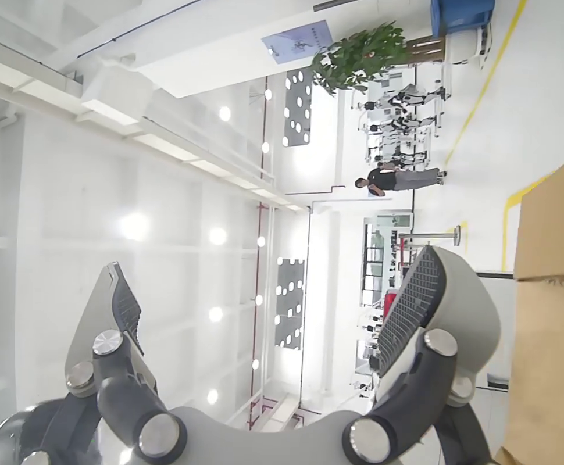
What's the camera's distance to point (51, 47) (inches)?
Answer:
190.7 inches.
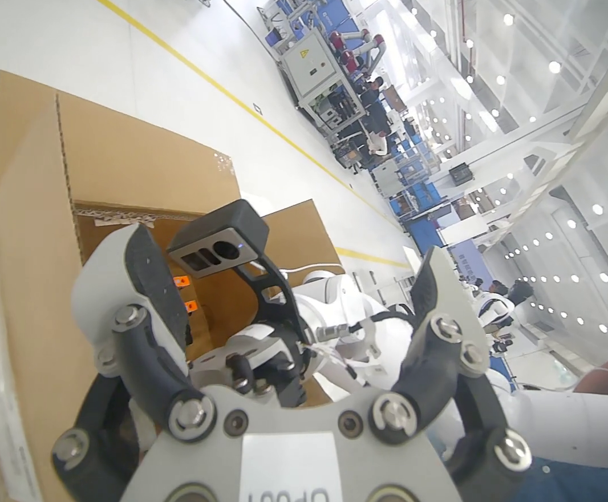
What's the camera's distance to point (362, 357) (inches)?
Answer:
12.7 inches.
